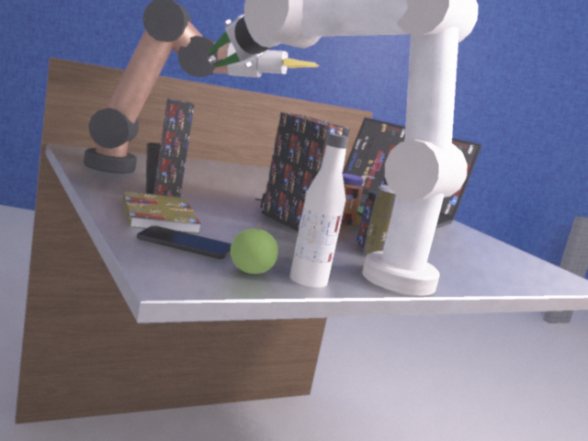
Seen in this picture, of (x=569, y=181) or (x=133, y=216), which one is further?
(x=569, y=181)

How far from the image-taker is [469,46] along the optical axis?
3.665m

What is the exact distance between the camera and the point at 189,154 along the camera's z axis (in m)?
1.807

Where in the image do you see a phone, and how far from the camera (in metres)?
(185, 242), 1.012 metres

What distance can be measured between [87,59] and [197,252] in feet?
9.785

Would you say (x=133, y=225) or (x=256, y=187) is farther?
(x=256, y=187)

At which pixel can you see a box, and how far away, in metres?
(296, 165), 1.246 metres

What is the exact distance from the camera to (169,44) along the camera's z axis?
1.397 metres

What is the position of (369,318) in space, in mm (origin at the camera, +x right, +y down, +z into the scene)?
(388, 501, 3166)

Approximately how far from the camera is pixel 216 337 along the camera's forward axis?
2041 mm

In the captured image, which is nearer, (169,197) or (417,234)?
(417,234)

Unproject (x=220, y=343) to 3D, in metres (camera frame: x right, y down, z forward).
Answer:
(-0.246, 0.408, 2.054)

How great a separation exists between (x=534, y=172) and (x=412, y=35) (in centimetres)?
319.9

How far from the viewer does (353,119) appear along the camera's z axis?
2027 mm

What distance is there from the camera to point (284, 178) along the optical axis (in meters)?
1.274

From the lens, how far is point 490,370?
111.38 inches

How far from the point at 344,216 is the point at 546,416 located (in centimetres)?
166.8

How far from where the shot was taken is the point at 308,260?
0.937 metres

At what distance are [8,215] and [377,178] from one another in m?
2.687
